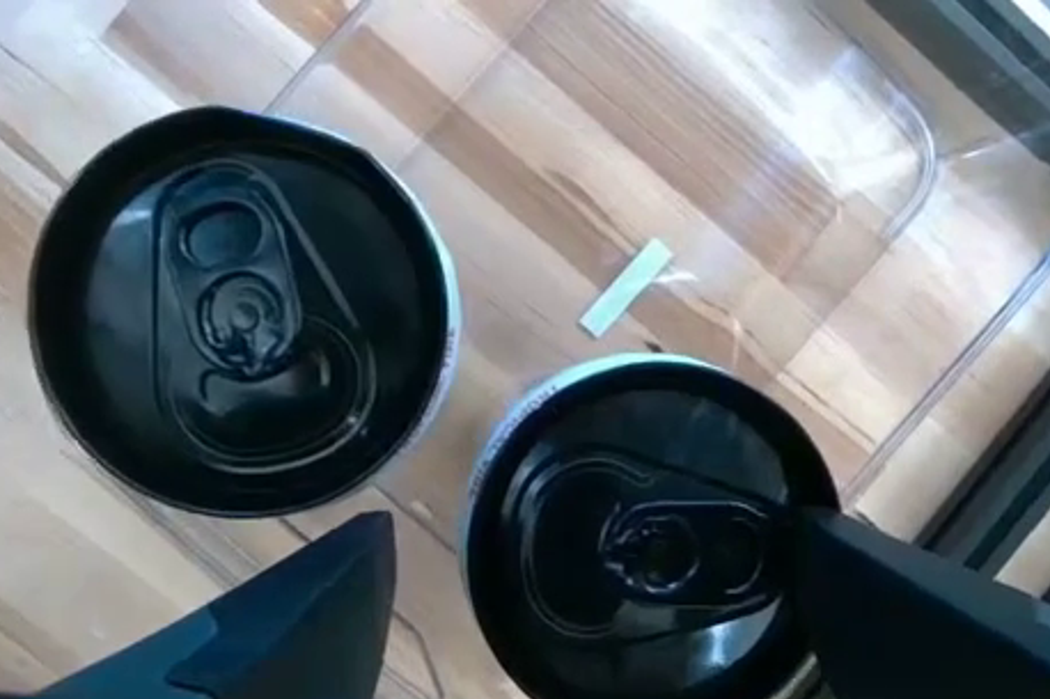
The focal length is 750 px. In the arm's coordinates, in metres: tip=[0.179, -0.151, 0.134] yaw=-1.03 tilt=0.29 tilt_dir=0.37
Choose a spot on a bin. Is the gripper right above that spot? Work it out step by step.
Bin: at (863, 140)
Where the gripper would land: (607, 539)
Error right in the image: about 0.110 m
Error up in the image: about 0.101 m
Image right, in the arm's axes = (cos(yaw), sin(yaw)) = (cos(-1.03), sin(-1.03)) = (0.515, -0.857)
Image up, in the arm's axes = (-sin(yaw), cos(yaw)) = (0.857, 0.515)
Move = error right * image right + error up * image up = 0.110 * (0.515, -0.857) + 0.101 * (0.857, 0.515) = (0.143, -0.042) m
Target = tip + move = (0.179, -0.151) + (0.143, -0.042) = (0.322, -0.193) m
Length of the move = sqrt(0.143^2 + (-0.042)^2) = 0.149 m
Lined up (within 0.02 m)? 0.149 >= 0.02, so no
